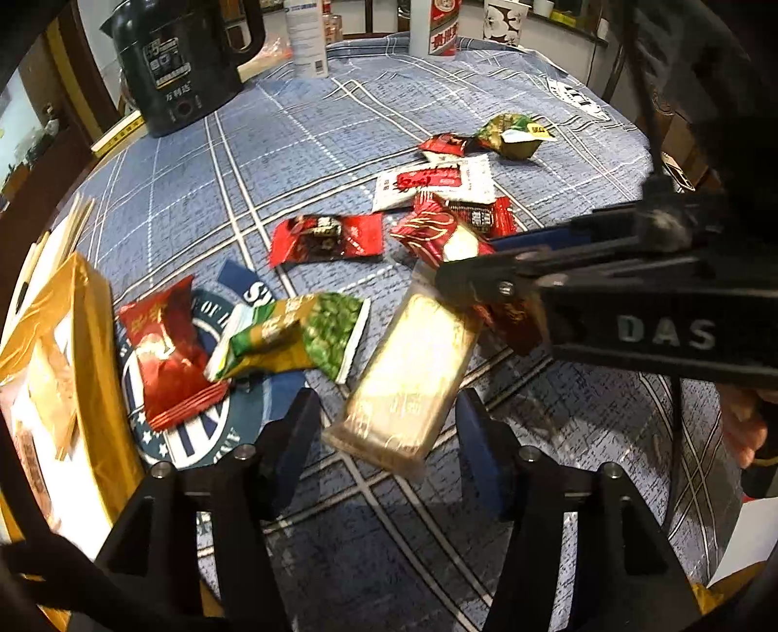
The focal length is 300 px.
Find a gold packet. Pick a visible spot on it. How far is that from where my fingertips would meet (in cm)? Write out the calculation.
Where the fingertips would meet: pixel (385, 398), depth ≈ 13.1 cm
Gold packet: pixel (398, 407), depth ≈ 11.4 cm
Ahead = object depth - fingertip depth = 11.4 - 13.1 = -1.7 cm
Right of the fingertips ≈ 0.5 cm
Down from the fingertips ≈ -0.1 cm
Straight-line distance = √(ahead² + right² + down²) = √((-1.7)² + 0.5² + (-0.1)²) = 1.8 cm
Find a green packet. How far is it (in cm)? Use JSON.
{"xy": [309, 330], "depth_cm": 11.9}
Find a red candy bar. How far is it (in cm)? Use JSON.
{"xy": [160, 330], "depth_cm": 10.6}
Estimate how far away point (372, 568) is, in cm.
9.3
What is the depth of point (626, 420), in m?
0.116
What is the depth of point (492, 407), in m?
0.124
